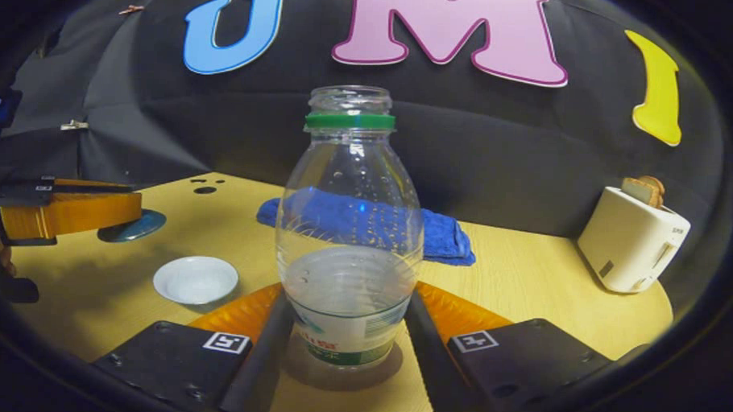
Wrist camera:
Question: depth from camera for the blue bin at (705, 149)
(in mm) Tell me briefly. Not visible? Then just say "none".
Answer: none

